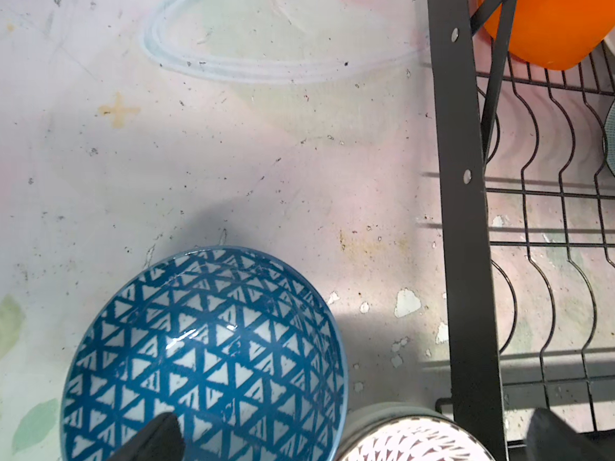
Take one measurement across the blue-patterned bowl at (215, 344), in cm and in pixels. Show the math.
Physical size ≈ 11.7 cm
Edge pixels: (68, 376), (346, 376)
Size in the image = 346 - 68 = 278 px
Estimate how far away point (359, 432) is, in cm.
16.6
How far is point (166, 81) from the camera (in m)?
0.246
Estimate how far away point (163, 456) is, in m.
0.086
